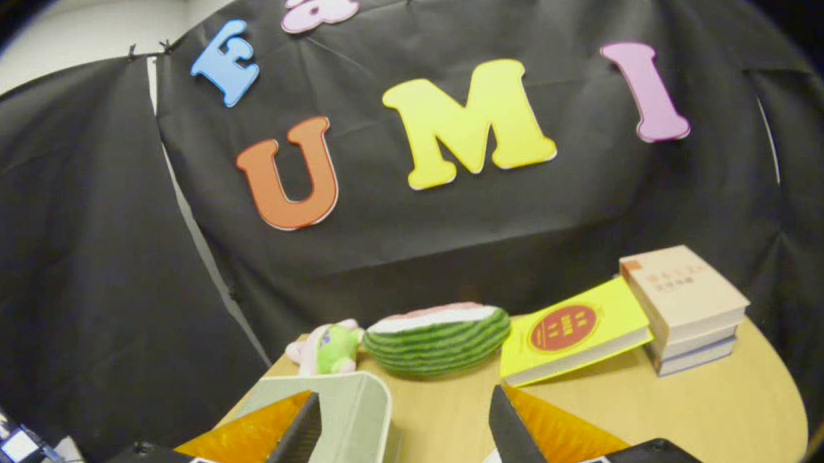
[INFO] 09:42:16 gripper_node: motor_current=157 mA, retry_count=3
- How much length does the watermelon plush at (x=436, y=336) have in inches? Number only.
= 11.2
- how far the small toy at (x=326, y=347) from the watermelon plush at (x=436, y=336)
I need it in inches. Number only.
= 9.7
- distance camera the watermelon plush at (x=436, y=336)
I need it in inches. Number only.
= 22.7
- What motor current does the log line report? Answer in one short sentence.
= The log line reports a motor current of 157 mA.
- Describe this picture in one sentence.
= A gripper with orange fingers reaches over a light wooden table holding books, soft toys and a pale green container, with colorful letters on a black cloth behind it.
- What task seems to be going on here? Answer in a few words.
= Possibly picking up tabletop objects.
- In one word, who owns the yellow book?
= Unknown
